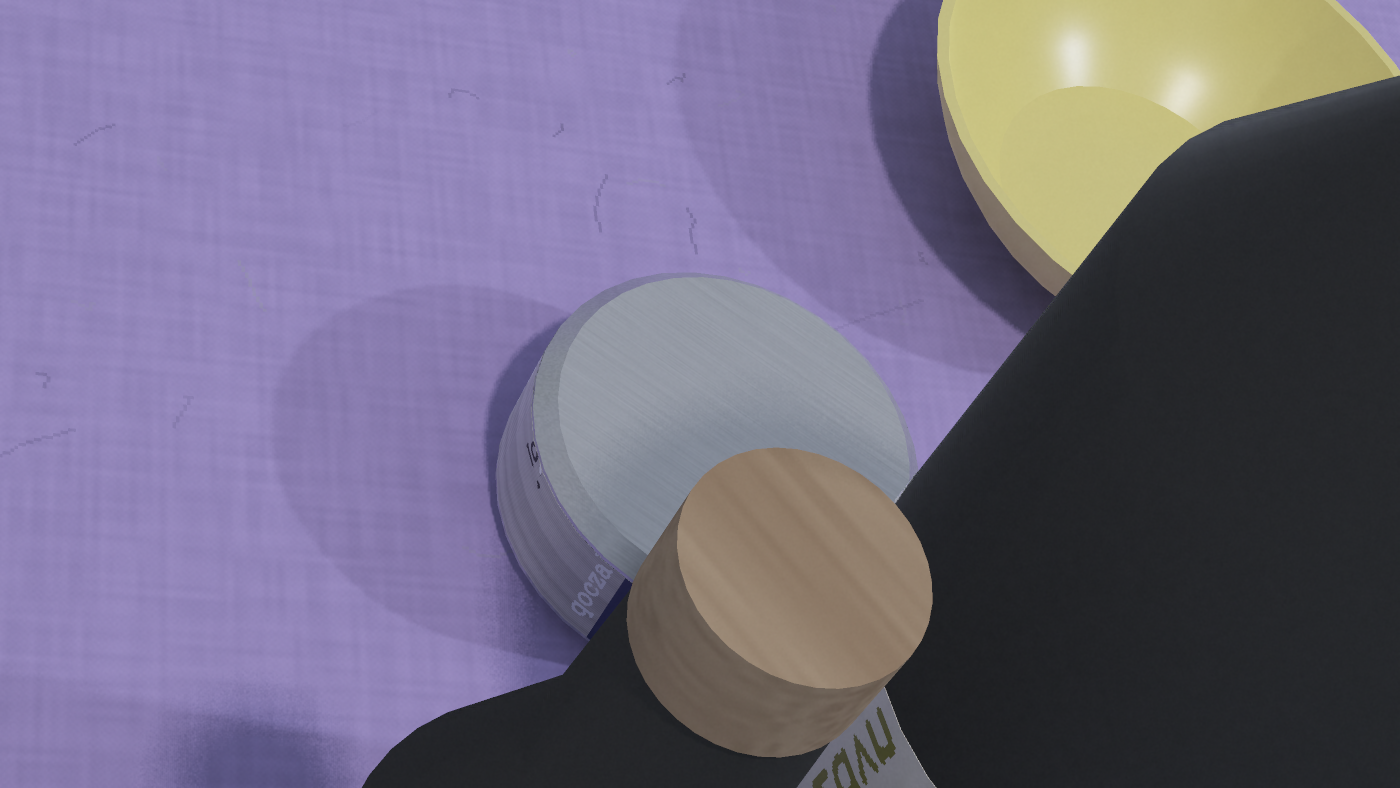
Is the point at column 1021, row 435 at a shallower depth than the point at column 991, row 139? (Y/N)
=> Y
Pick the nearer of the point at column 818, row 32 and the point at column 1274, row 182. Tell me briefly.
=> That's the point at column 1274, row 182.
Distance, the point at column 991, row 139 to the point at column 158, row 393? Give it in cm. Tell me briefly.
=> Roughly 22.5 cm in a straight line.
What distance is the point at column 1279, row 97 from the camera at? Give it in cm. Tell me briefly.
=> 69.6 cm from the camera.
Identify the one closer to the camera: the point at column 158, row 393 or the point at column 530, row 41. Tell me briefly.
=> The point at column 158, row 393 is closest.
how far apart the point at column 530, row 41 and the point at column 1279, row 97
Give it in cm. Tell me briefly.
=> Roughly 19.8 cm.
How far is the point at column 818, row 32 to the point at column 1274, row 182? Give it in cm. Tell me briefly.
=> About 36.1 cm, straight-line.
